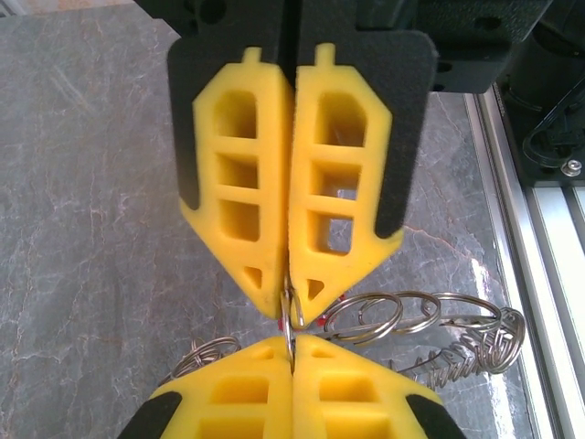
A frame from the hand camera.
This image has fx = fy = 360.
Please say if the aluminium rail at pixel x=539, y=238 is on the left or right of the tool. Hmm, right.
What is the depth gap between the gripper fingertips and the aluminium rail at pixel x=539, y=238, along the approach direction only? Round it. 18 centimeters ahead.
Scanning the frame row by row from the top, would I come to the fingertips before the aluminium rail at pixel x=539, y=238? No.
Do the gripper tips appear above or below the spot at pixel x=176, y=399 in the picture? The gripper tips appear above the spot at pixel x=176, y=399 in the picture.
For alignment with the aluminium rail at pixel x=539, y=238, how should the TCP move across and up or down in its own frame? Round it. The gripper should go 19 centimeters to the right and 6 centimeters down.
